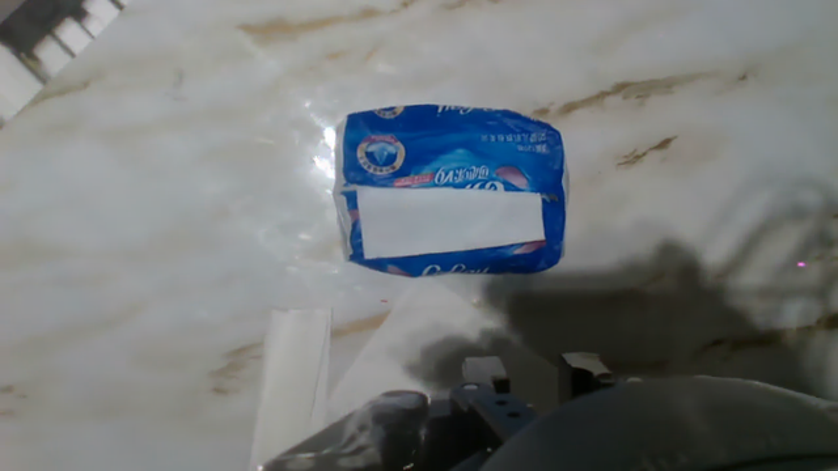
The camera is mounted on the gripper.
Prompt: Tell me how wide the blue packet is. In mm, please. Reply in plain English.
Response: That'd be about 148 millimeters.

